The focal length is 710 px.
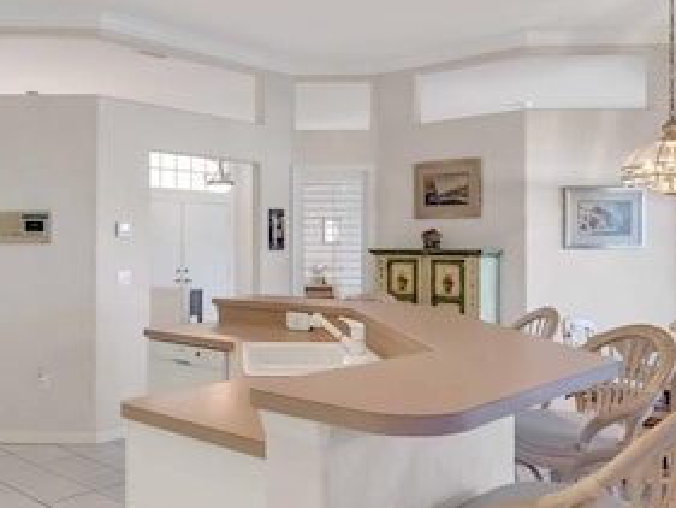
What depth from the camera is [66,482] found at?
12.6ft

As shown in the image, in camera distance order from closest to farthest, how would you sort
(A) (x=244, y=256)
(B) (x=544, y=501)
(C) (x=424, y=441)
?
(B) (x=544, y=501) → (C) (x=424, y=441) → (A) (x=244, y=256)

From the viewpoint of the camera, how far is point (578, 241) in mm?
5700

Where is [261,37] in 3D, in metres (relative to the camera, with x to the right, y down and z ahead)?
(-0.62, -1.68, 5.42)

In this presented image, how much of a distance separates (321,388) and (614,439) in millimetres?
1635

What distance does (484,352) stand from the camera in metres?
2.18

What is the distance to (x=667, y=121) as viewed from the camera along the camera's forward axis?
5.17m

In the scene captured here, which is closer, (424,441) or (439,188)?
(424,441)

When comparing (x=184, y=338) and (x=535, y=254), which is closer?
(x=184, y=338)

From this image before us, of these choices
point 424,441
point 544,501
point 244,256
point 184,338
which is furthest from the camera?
point 244,256

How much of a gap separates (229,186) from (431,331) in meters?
4.33

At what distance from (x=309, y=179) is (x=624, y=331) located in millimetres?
3693

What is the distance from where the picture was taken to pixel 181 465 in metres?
1.78

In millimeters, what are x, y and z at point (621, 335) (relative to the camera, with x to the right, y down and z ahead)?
(1097, 322, 3086)

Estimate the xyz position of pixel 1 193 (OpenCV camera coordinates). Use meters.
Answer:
(-2.31, -0.41, 4.51)

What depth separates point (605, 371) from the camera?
2.02m

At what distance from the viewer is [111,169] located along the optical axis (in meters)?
4.75

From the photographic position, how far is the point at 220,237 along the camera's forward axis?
23.1 feet

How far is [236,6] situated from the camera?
469cm

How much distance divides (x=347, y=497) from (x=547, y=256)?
444 cm

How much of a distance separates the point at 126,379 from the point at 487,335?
3107 mm

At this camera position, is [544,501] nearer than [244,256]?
Yes

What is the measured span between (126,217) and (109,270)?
403mm
